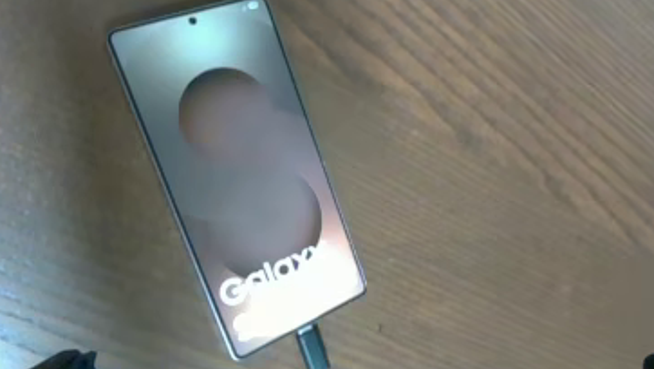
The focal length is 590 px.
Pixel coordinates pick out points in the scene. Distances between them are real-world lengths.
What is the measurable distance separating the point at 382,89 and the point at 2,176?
7.33 inches

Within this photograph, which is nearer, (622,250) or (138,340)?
(138,340)

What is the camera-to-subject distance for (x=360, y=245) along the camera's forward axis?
0.32 m

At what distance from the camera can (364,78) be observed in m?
0.32

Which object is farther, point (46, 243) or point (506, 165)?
point (506, 165)

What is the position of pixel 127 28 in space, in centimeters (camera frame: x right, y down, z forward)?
(-8.6, -6.8, 26.4)

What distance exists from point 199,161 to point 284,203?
0.149 feet

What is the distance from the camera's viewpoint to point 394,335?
331 millimetres

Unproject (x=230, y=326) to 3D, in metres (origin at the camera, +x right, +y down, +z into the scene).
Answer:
(-0.045, 0.067, 0.284)

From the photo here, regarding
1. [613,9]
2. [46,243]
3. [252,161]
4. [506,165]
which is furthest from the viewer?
[613,9]

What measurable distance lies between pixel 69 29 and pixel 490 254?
25.9 cm

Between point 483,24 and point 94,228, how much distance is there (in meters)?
0.25

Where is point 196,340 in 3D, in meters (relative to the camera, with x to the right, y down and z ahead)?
(-0.061, 0.073, 0.284)

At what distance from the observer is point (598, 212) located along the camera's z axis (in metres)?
0.41

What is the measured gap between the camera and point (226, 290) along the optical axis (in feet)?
0.93

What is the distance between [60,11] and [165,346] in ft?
0.50

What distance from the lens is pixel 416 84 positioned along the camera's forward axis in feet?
1.11

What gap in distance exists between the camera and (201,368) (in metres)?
0.29

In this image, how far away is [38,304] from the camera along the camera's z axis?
0.26 m

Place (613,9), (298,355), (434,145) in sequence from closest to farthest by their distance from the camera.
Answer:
(298,355) < (434,145) < (613,9)

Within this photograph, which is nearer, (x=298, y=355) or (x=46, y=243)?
(x=46, y=243)

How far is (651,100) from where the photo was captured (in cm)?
43.3

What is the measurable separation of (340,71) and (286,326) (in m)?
0.14
